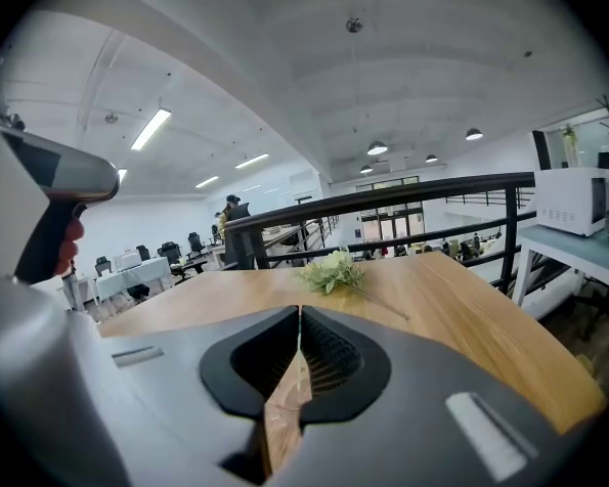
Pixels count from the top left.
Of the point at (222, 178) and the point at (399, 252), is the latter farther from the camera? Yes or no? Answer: yes
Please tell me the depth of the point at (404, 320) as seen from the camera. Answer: about 0.8 ft
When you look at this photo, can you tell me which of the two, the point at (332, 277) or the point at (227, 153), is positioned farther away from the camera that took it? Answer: the point at (227, 153)
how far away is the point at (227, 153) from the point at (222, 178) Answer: about 3.9 ft
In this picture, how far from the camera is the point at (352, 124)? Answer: about 13.1 ft
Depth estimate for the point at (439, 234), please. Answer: about 1.9 ft
